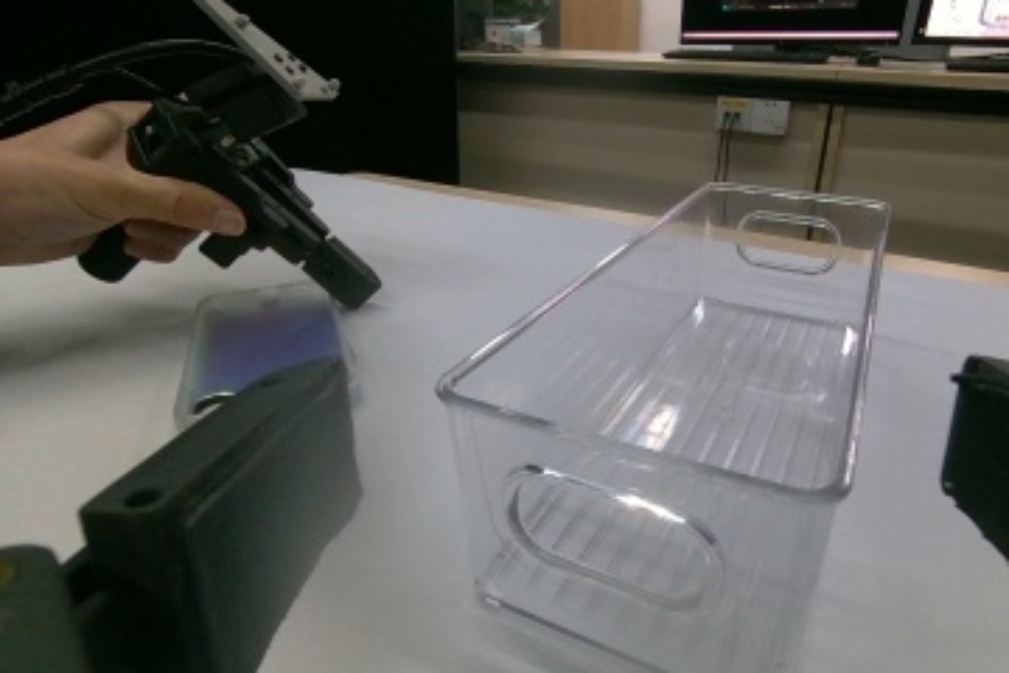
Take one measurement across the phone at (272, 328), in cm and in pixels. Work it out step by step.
Actual size ≈ 8.4 cm
Edge pixels: (186, 366), (333, 303)
Apparent size = √((333 − 186)² + (366 − 303)²) = 160 px
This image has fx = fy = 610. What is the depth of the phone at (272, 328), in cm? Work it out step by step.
Depth = focal length × actual size ÷ apparent size = 610 × 8.4 ÷ 160 = 32.0 cm
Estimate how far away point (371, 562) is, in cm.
20.1
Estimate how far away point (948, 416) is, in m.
0.275
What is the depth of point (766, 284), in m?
0.359
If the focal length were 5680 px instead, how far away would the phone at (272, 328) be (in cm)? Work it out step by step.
Depth = focal length × actual size ÷ apparent size = 5680 × 8.4 ÷ 160 = 298.2 cm
